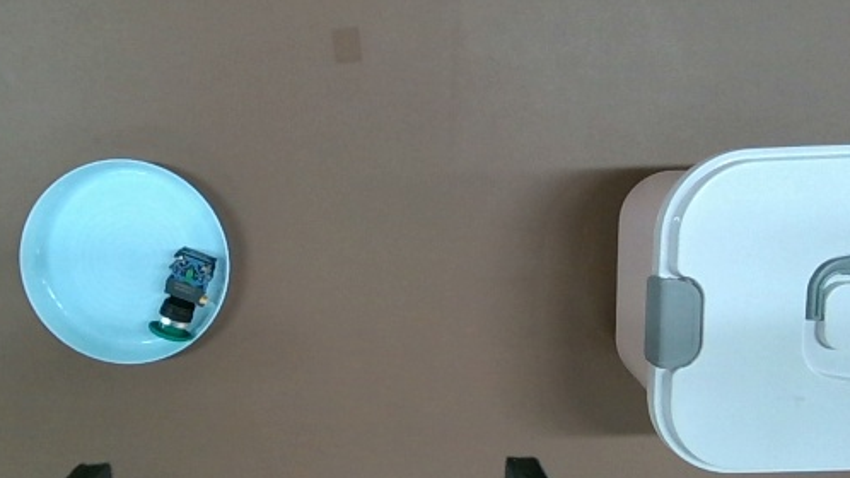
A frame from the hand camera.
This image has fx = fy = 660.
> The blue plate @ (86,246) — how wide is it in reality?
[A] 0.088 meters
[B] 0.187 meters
[B] 0.187 meters
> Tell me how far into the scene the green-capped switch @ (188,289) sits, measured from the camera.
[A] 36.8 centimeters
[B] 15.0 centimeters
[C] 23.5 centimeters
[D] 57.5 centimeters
[D] 57.5 centimeters
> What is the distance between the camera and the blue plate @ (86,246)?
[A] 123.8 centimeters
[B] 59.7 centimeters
[B] 59.7 centimeters
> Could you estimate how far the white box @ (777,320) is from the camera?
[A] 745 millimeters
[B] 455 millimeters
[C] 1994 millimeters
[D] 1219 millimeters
[B] 455 millimeters
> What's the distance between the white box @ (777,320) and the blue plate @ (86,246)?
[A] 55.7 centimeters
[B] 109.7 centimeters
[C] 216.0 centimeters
[A] 55.7 centimeters
